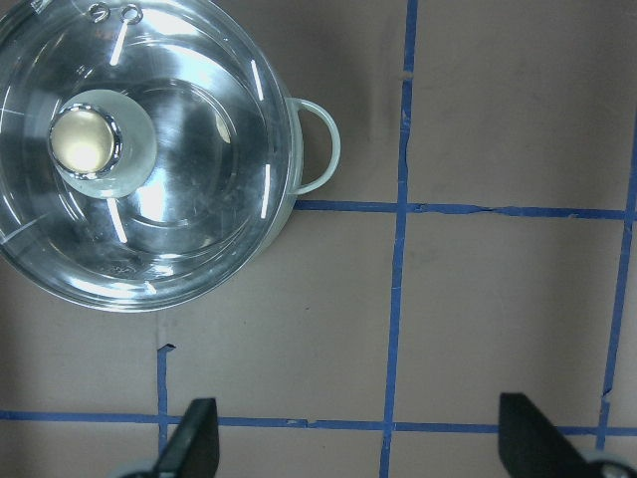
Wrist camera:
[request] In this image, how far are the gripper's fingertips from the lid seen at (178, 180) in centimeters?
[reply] Approximately 27.9 centimetres
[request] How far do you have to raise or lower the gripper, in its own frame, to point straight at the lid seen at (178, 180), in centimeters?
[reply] Up 8.6 centimetres
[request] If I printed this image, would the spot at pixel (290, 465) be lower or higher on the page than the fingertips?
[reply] Lower
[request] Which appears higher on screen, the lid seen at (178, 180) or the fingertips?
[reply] The lid seen at (178, 180)
